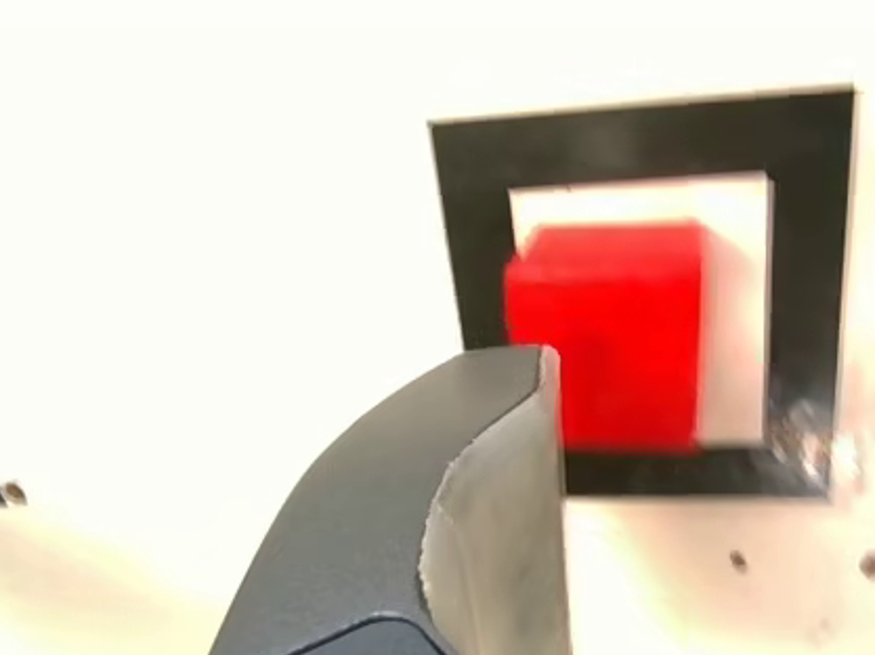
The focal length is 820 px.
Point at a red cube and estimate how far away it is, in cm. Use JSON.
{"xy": [607, 294], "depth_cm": 16.5}
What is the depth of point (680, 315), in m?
0.165
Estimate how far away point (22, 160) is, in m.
0.216
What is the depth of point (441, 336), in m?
0.220
